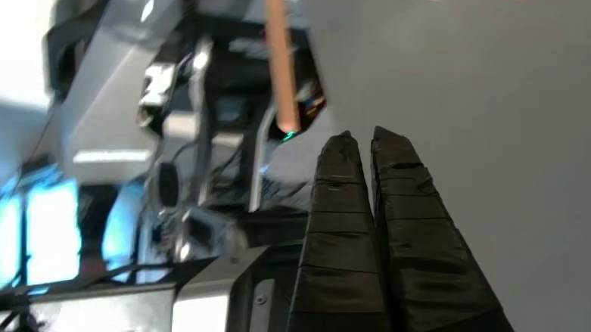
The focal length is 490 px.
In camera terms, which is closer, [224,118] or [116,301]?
[116,301]

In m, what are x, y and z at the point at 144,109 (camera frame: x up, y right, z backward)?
(0.102, -0.270, -0.899)

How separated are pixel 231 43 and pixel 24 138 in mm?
789

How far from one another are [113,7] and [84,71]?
0.466 feet

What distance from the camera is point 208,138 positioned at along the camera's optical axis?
0.897 m

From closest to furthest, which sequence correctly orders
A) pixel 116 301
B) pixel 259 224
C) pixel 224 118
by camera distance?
pixel 116 301 → pixel 259 224 → pixel 224 118

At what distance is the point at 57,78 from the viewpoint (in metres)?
0.788

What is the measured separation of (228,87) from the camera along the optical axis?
880 millimetres

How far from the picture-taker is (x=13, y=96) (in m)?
1.135

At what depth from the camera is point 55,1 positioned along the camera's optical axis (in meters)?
0.923

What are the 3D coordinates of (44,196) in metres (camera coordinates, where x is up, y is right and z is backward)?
(-0.093, -0.762, -1.532)

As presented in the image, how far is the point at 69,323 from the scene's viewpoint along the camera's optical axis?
436mm

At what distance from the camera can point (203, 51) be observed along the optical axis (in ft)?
2.681

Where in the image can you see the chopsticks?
(276,26)

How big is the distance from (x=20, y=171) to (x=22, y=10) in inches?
24.01

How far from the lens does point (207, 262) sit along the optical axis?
1.673ft

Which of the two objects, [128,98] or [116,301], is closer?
[116,301]
